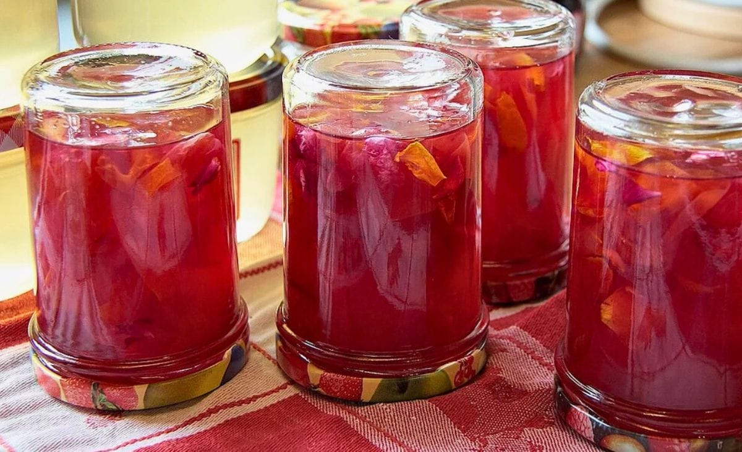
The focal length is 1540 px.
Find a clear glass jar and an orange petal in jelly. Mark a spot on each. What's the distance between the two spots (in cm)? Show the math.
Clear glass jar: pixel (133, 226), depth ≈ 56.7 cm
Orange petal in jelly: pixel (619, 152), depth ≈ 53.9 cm
Gap in the image plane ≈ 17.6 cm
Depth gap = 56.7 - 53.9 = 2.8 cm
Straight-line distance = sqrt(gap in the image plane^2 + depth gap^2) = sqrt(17.6^2 + 2.8^2) = 17.8 cm
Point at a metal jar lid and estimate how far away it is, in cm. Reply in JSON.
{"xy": [257, 81], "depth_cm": 68.4}
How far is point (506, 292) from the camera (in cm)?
67.0
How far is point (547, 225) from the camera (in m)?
0.67
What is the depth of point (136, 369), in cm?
58.5
